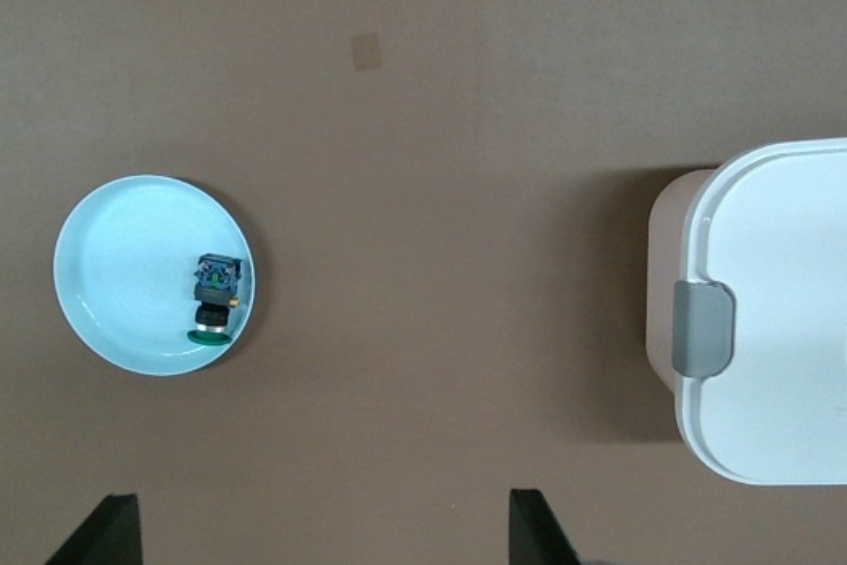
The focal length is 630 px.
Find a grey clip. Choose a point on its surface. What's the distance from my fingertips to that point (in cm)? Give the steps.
Where the fingertips would meet: at (328, 503), depth ≈ 16.4 cm
Grey clip: at (700, 330), depth ≈ 41.1 cm
Forward = object depth − fingertip depth = 41.1 − 16.4 = 24.7 cm
Right of the fingertips ≈ 23.0 cm
Down from the fingertips ≈ -2.1 cm
Total distance = √(forward² + right² + down²) = √(24.7² + 23.0² + (-2.1)²) = 33.8 cm
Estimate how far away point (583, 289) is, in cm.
56.5
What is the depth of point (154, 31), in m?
0.539
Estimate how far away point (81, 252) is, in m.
0.574
